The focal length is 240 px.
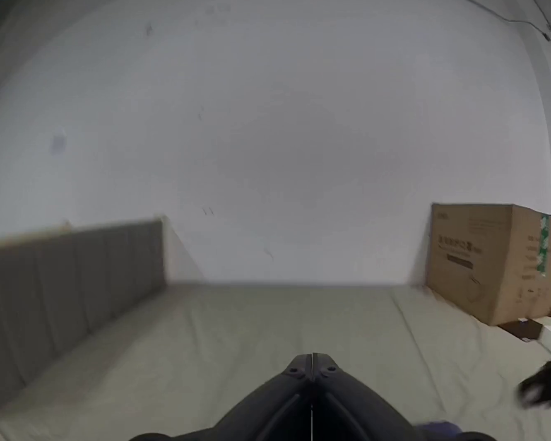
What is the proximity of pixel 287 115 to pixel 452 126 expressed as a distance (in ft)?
3.33

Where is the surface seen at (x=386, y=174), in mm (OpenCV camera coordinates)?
(590, -266, 1183)

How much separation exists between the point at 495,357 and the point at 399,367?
1.119 ft

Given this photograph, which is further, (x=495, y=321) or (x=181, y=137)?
(x=181, y=137)

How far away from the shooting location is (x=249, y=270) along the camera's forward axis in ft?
4.13

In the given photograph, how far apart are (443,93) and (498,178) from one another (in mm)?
684

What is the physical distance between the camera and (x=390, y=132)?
116.9cm

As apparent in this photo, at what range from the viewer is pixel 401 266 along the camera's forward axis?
1.20 m

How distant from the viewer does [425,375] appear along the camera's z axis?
15.93 inches

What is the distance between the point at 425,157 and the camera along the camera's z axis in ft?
3.79

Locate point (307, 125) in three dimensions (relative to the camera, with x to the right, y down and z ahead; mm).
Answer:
(156, -516, 1207)

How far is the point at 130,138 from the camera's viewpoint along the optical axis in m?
1.29

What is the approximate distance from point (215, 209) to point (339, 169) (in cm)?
68.7

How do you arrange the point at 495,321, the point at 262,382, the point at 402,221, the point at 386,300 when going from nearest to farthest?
the point at 262,382, the point at 495,321, the point at 386,300, the point at 402,221

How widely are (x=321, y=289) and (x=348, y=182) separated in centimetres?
57.7

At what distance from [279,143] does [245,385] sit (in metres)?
1.10

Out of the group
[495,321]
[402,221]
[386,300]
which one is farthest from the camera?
[402,221]

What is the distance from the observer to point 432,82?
112.6 centimetres

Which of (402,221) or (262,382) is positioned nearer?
(262,382)

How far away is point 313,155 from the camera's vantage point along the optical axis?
47.63 inches

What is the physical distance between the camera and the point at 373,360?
0.50 metres

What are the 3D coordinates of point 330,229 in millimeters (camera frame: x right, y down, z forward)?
(289, 45, 1218)

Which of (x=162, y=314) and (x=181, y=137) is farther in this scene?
(x=181, y=137)
